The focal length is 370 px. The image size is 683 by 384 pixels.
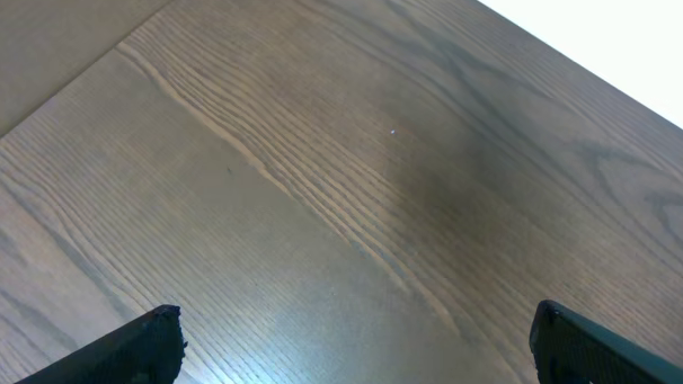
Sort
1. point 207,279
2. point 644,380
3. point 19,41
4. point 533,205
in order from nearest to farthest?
point 644,380 → point 207,279 → point 533,205 → point 19,41

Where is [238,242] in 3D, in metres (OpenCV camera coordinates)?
(-0.106, 0.052, 0.378)

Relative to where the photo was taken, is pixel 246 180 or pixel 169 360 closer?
pixel 169 360

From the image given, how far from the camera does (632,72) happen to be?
0.415m

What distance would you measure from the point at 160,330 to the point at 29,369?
1.232 ft

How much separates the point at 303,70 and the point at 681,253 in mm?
467

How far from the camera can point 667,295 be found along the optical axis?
0.368m

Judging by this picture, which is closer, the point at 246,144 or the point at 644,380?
the point at 644,380

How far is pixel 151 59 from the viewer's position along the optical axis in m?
0.442

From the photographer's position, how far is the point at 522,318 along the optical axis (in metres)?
0.360

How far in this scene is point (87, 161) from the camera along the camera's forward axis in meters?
0.402

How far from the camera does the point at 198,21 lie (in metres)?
0.460

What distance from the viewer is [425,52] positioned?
453mm

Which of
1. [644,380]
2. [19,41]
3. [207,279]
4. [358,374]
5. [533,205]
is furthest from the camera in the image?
[19,41]

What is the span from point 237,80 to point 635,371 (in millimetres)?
444

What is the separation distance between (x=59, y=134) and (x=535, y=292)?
1.778 feet

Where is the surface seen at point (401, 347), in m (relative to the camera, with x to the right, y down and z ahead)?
(0.058, 0.150, 0.350)

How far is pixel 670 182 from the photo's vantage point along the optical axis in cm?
40.6

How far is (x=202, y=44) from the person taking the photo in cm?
45.0

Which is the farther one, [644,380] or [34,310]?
[34,310]

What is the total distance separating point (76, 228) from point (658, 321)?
604 mm

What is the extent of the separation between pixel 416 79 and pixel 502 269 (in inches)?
9.42

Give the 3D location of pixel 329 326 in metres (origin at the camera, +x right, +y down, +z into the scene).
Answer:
(-0.011, 0.130, 0.355)
